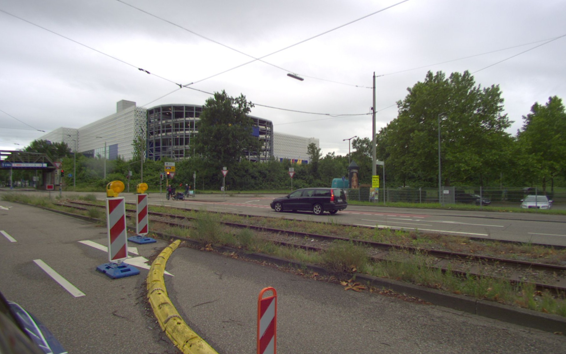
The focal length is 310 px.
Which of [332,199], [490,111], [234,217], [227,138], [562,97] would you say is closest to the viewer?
[234,217]

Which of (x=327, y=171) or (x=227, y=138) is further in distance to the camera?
(x=327, y=171)

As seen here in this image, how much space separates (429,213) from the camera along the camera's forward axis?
17574 millimetres

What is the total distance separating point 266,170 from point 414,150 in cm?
4453

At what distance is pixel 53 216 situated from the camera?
1466cm

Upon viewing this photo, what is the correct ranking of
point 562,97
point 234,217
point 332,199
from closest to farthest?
1. point 234,217
2. point 332,199
3. point 562,97

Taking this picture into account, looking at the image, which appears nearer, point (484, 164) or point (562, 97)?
point (484, 164)

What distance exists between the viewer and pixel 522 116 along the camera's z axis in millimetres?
42167

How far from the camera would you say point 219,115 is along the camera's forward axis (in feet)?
212

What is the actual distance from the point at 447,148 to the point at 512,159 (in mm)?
11703

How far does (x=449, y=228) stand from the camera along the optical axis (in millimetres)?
11207

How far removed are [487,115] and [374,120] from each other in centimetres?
2040

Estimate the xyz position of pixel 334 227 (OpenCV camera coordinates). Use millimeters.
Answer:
(1853, 1758, 10994)

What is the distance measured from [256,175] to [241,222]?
197 feet

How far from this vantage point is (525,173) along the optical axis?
39661 mm

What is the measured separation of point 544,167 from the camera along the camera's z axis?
38137mm

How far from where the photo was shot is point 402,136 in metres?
40.2

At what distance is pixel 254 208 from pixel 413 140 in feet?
89.0

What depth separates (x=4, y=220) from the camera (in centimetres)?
1285

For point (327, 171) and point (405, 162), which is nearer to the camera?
point (405, 162)

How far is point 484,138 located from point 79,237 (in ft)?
131

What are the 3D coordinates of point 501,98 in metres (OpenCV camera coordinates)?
(25.00, -8.68, 35.31)

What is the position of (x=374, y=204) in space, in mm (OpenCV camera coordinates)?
(6812, 1967, 22808)
